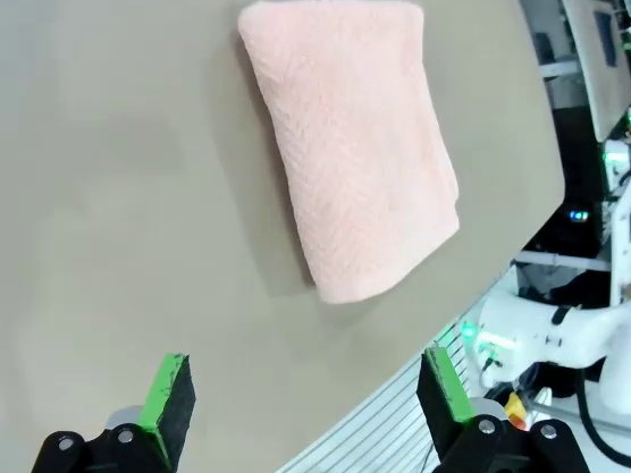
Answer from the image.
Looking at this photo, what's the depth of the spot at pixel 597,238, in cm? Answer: Maybe 193.9 cm.
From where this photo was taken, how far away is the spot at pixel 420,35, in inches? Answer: Maybe 14.8 in.
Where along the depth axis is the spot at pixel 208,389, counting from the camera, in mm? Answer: It's 324 mm away.
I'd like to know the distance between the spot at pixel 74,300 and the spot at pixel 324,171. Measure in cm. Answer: The distance is about 21.2 cm.
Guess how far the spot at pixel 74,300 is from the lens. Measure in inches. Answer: Looks like 10.2 in.
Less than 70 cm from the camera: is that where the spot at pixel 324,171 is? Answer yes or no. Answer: Yes.
